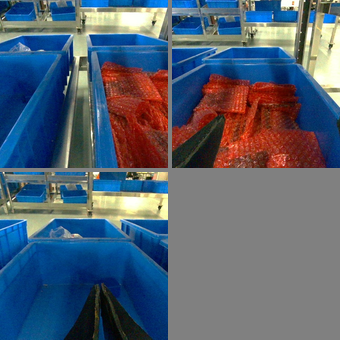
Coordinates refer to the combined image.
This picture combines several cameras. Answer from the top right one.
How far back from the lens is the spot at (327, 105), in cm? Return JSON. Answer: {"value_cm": 22.2}
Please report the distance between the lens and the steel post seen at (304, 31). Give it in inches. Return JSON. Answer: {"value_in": 28.0}
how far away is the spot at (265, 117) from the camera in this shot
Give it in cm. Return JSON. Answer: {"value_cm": 36.0}
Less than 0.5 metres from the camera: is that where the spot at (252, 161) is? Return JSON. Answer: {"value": true}
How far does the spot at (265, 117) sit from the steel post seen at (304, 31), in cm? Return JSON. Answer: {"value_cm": 54.9}
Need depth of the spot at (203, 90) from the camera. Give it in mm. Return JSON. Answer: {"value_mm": 462}
